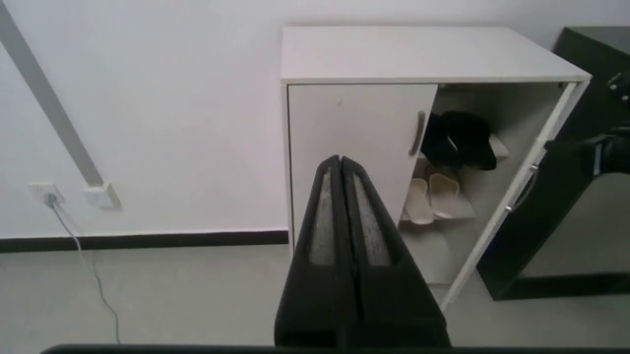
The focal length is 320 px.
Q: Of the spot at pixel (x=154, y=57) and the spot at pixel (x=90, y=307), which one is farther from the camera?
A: The spot at pixel (x=90, y=307).
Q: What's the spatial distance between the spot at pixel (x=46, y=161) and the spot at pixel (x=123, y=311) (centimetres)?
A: roughly 57.5 cm
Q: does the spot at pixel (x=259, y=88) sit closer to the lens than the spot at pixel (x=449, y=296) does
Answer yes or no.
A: Yes
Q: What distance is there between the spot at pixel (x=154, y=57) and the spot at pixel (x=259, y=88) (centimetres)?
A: Estimated: 28.0 cm.
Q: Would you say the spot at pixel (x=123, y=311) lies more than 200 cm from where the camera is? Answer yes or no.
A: No
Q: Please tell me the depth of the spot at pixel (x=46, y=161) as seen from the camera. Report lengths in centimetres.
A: 103.4 cm from the camera.
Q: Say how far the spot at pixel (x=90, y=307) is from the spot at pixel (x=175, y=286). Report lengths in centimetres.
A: That's roughly 30.0 cm.
